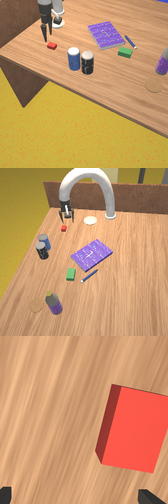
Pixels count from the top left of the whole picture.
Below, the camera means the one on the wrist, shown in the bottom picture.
side offset from the fingertips to the block = Right by 4 cm.
the block depth value = 14 cm.
